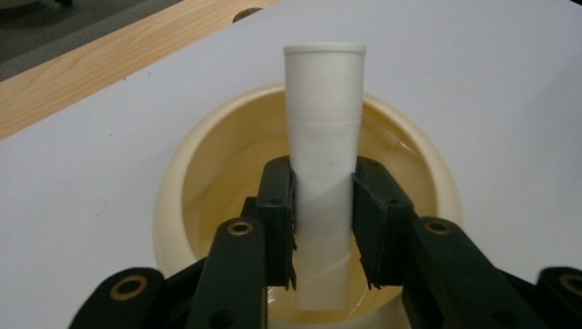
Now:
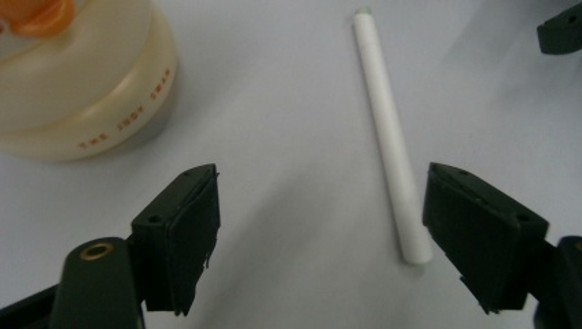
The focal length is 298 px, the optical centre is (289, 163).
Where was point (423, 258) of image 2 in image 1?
out of view
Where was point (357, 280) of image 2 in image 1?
out of view
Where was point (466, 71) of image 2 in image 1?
out of view
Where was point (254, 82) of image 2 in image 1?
hidden
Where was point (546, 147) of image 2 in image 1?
out of view
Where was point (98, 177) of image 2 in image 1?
out of view
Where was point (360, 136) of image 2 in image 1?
out of view
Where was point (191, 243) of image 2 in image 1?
on the gripper
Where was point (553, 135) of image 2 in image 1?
out of view
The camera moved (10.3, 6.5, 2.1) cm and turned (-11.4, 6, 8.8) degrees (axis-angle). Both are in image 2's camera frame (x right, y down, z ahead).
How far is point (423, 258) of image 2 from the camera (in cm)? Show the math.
In image 1: out of view, so can't triangulate
Depth: about 14.0 cm
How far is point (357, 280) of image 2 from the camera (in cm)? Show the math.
In image 1: out of view, so can't triangulate
Depth: about 13.6 cm
